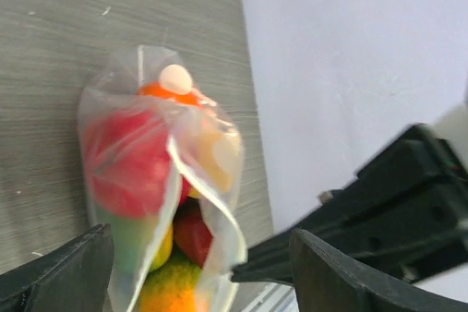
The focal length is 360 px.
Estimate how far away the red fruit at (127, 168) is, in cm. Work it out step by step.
Physical size ~ 7.1 cm
Opposite edges: (122, 110), (132, 216)
Apparent size = sqrt((132 - 122)**2 + (216 - 110)**2) = 106 px
Distance from the camera = focal length * physical size / apparent size = 360 * 7.1 / 106 = 24.1 cm
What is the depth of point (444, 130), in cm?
18.4
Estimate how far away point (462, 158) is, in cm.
17.6
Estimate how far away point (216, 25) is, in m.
0.547
